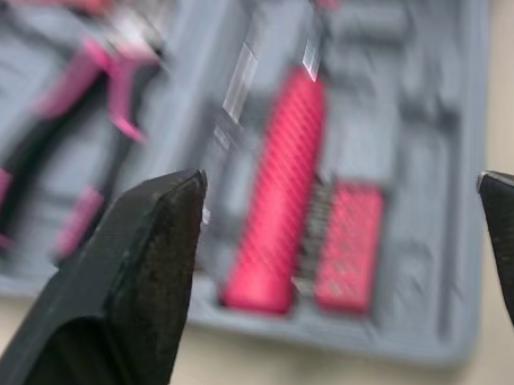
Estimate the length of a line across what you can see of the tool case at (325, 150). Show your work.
Actual size ≈ 13.5 cm
Edge pixels: (142, 147), (483, 153)
Size in pixels = sqrt((483 - 142)^2 + (153 - 147)^2) = 341 px
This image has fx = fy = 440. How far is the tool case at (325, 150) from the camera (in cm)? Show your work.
Distance from the camera = focal length * actual size / size in pixels = 440 * 13.5 / 341 = 17.4 cm
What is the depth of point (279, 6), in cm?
21.0
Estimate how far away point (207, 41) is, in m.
0.190
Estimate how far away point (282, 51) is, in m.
0.199
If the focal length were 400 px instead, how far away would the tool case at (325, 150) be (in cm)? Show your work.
Distance from the camera = focal length * actual size / size in pixels = 400 * 13.5 / 341 = 15.8 cm
